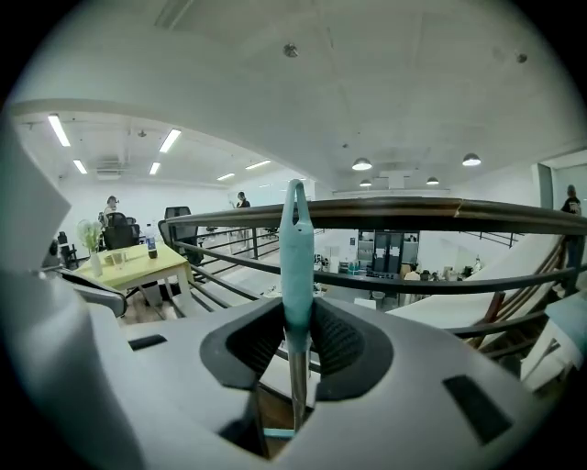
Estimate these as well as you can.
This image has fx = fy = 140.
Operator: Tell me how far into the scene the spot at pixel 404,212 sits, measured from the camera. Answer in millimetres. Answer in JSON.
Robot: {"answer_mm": 279}
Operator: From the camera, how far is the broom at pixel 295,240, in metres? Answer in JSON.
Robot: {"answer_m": 0.086}
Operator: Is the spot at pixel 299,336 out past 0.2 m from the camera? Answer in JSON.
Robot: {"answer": false}
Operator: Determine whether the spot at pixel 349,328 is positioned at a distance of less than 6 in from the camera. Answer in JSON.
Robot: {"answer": true}
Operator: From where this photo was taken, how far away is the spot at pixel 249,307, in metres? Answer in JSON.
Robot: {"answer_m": 0.082}
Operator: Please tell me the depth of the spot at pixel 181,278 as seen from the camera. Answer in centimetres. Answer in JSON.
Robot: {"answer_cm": 67.2}
